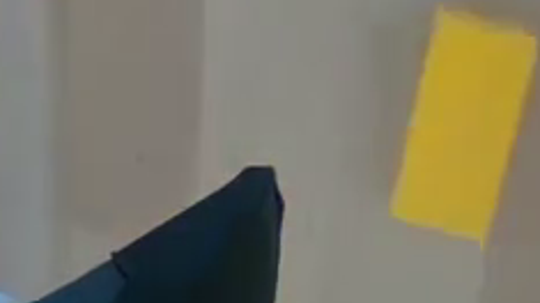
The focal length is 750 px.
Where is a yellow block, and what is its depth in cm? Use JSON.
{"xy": [463, 125], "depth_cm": 20.6}
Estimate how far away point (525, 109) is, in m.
0.214
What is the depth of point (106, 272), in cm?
7.3
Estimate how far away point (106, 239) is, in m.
0.240
